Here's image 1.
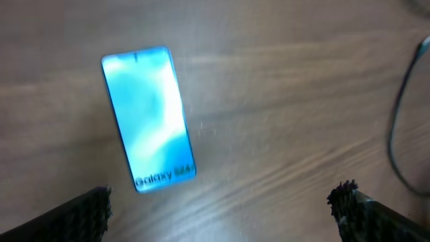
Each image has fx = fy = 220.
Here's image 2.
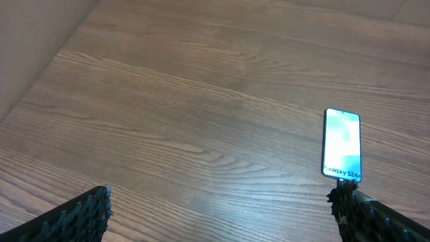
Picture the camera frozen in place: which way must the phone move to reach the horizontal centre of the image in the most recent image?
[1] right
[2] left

2

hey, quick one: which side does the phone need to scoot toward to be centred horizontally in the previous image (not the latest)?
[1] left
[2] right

2

